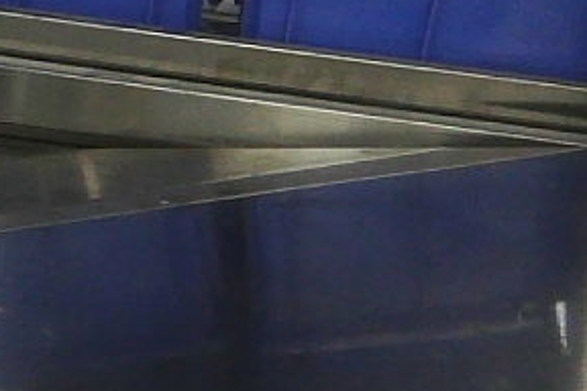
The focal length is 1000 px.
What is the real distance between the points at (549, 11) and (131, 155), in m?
0.32
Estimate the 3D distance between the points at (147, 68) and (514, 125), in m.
0.27
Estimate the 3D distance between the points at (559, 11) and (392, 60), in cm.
12.3
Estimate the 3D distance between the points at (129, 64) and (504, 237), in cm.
32.0
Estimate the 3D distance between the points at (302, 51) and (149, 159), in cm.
14.1
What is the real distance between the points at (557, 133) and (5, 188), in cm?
39.5
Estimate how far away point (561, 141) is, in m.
0.71
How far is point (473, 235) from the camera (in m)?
0.78
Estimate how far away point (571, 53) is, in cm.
72.9
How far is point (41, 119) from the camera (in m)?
0.69
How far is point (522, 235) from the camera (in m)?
0.78
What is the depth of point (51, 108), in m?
0.69
